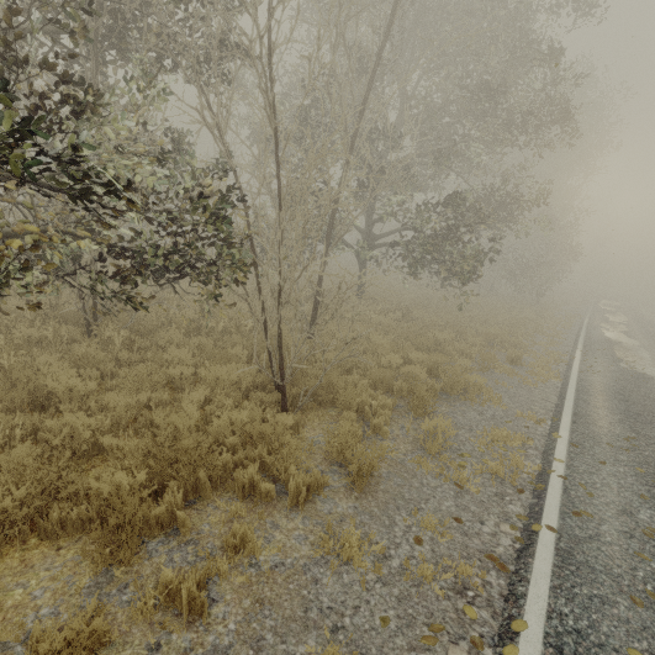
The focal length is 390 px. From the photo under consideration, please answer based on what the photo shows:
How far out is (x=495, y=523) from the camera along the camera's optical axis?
195 inches

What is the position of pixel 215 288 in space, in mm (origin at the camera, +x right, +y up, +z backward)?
(-2090, 734, -7402)

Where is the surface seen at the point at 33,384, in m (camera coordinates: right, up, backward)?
(-4.42, -0.86, -6.01)

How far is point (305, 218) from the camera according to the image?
695 cm

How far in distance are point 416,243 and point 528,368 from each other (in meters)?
5.78

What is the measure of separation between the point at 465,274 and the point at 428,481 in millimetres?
9251

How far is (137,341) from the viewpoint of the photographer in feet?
26.8

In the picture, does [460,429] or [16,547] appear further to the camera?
[460,429]

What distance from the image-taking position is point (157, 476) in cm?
466

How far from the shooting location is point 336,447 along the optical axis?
223 inches

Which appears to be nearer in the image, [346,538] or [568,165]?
[346,538]

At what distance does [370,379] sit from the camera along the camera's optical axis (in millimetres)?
8658

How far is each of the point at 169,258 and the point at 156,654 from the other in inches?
208

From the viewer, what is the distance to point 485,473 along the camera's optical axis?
611 centimetres

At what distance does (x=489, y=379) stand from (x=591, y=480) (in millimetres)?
4828

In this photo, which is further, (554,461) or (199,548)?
(554,461)

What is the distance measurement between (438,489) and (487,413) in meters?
3.46

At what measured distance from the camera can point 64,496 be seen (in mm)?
4256

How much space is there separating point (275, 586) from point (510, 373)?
9.54 meters

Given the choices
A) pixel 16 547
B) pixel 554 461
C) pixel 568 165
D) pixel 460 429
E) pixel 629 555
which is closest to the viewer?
pixel 16 547

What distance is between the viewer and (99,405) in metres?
6.13

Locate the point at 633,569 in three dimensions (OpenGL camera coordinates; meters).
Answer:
(3.35, -2.65, -4.29)

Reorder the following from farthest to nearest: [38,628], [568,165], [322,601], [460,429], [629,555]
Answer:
[568,165]
[460,429]
[629,555]
[322,601]
[38,628]
